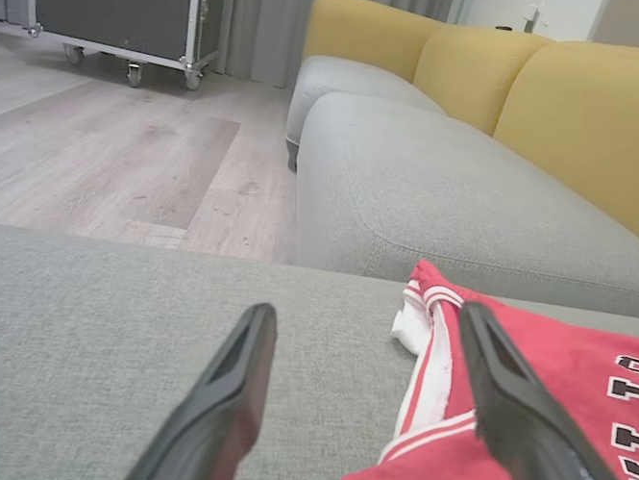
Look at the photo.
which of the surface at (159, 4) and the surface at (194, 363) does the camera see from farther away
(A) the surface at (194, 363)
(B) the surface at (159, 4)
Answer: (B)
which of the surface at (44, 24) and the surface at (434, 11) does the camera see from farther away
(A) the surface at (44, 24)
(B) the surface at (434, 11)
Answer: (B)
which of the surface at (512, 24) and the surface at (324, 110) does the camera see from farther away
(A) the surface at (324, 110)
(B) the surface at (512, 24)
Answer: (B)
